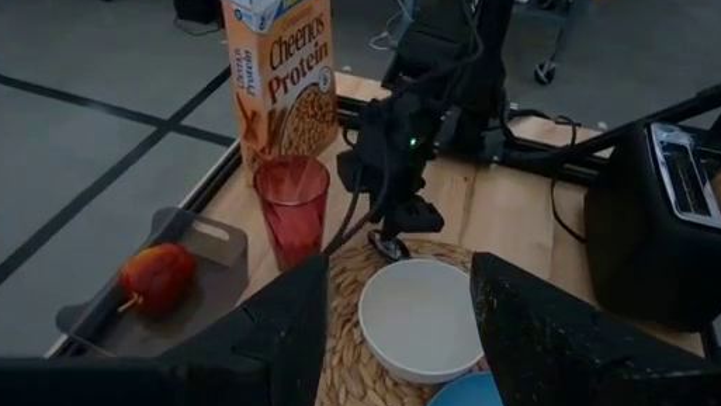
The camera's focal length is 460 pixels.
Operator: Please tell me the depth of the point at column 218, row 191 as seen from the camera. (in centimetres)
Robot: 74 centimeters
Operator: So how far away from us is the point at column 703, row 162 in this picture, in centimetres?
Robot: 57 centimeters
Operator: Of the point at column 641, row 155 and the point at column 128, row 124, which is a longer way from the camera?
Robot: The point at column 128, row 124
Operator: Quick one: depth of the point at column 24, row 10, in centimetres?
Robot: 319 centimeters
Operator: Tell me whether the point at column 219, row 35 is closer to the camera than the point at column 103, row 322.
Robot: No
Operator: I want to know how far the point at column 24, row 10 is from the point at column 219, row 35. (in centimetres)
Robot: 144 centimeters
